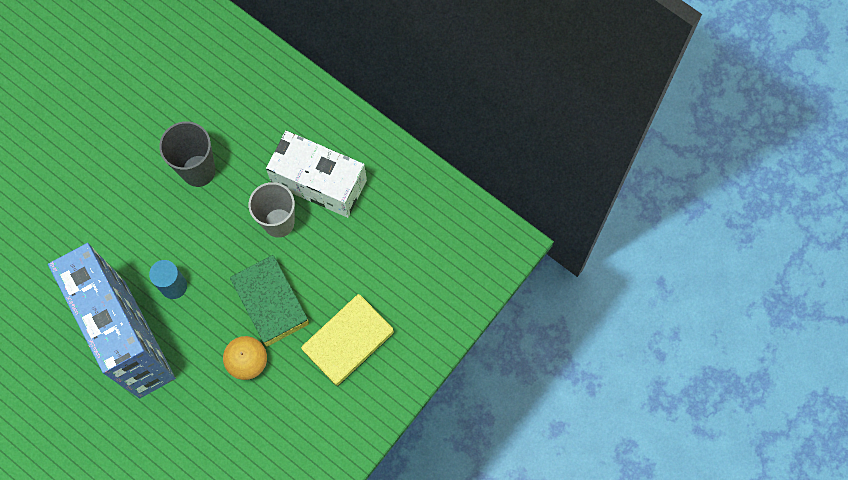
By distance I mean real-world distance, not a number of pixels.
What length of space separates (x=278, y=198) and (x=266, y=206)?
0.03 m

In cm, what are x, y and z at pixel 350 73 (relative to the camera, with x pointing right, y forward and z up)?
(-15.1, 258.3, 34.2)

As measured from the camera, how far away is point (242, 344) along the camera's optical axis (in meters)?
1.77

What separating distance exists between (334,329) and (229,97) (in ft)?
1.34

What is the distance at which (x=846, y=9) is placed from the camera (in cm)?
284.9

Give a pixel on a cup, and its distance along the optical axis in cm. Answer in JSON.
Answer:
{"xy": [188, 152], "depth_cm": 188.5}

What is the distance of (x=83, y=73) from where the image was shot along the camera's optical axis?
6.385 feet

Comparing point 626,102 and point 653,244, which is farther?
point 653,244

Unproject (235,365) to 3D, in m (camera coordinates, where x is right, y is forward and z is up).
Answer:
(-0.265, 1.765, -0.176)

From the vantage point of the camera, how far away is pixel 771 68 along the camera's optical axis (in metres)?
2.81

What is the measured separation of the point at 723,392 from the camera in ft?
8.56

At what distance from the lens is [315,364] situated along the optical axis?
1.81m

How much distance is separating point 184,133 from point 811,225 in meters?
1.48

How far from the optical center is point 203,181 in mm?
1871

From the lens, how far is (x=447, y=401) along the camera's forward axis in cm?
260.8

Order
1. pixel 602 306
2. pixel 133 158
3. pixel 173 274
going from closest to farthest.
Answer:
pixel 173 274, pixel 133 158, pixel 602 306

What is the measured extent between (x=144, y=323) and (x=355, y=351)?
0.30m

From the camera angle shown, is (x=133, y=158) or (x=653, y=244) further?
(x=653, y=244)

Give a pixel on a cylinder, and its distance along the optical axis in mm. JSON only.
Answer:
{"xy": [168, 279], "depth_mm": 1778}
